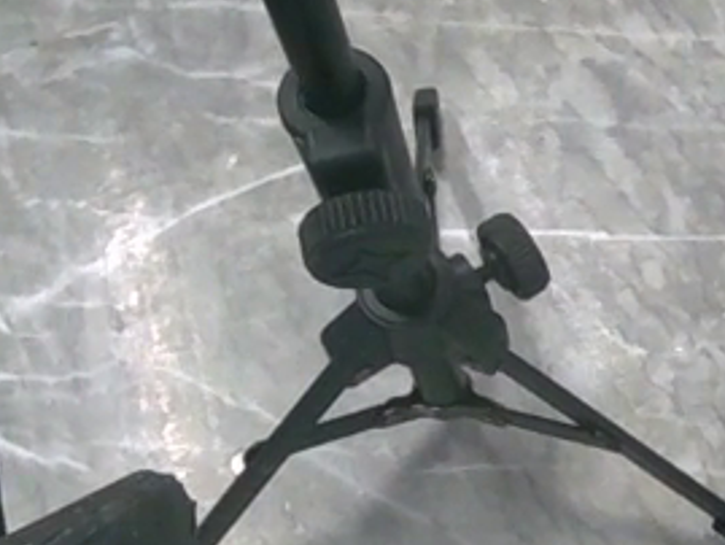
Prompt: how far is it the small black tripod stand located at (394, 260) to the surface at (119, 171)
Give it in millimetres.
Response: Somewhere around 223 millimetres.

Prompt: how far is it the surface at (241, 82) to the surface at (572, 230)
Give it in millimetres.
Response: Somewhere around 125 millimetres.

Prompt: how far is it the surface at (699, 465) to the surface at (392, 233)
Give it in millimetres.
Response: Somewhere around 170 millimetres.

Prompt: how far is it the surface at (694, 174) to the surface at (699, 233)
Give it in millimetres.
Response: Somewhere around 21 millimetres.

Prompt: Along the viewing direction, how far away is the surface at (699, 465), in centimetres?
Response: I'd say 32.3 centimetres.

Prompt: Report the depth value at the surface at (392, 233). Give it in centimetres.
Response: Looks like 19.3 centimetres.

